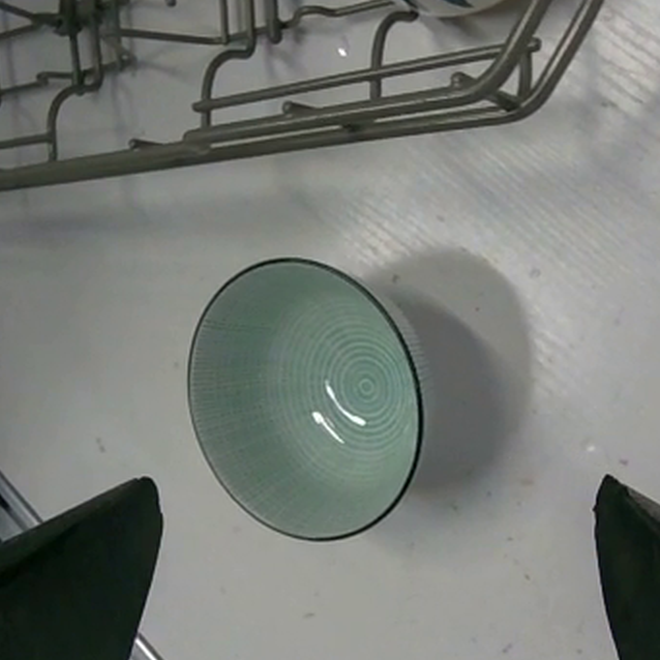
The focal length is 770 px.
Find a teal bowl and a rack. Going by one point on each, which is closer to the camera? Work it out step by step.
Teal bowl: at (304, 399), depth ≈ 34.9 cm
Rack: at (57, 26), depth ≈ 39.1 cm
Compare the depths: 34.9 < 39.1
Closer to the camera: teal bowl
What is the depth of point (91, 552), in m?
0.12
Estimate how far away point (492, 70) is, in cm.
20.1
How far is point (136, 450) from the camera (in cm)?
43.8
